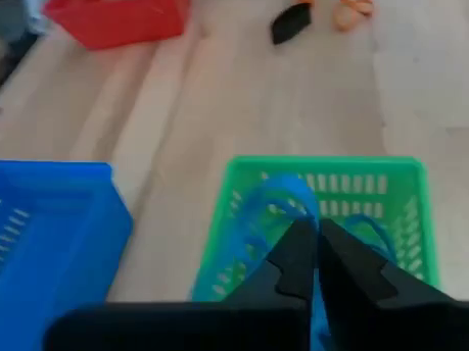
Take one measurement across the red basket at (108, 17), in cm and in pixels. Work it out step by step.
Actual size ≈ 14.1 cm
Edge pixels: (53, 19), (186, 19)
Size in pixels = 186 - 53 = 133 px
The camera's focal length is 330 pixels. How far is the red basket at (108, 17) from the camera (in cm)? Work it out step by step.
Depth = focal length · actual size / size in pixels = 330 · 14.1 / 133 = 35.0 cm
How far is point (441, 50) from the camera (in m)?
0.31
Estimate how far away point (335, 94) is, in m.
0.30
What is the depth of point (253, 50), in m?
0.35
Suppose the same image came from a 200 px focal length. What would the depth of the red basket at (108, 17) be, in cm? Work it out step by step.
Depth = focal length · actual size / size in pixels = 200 · 14.1 / 133 = 21.2 cm
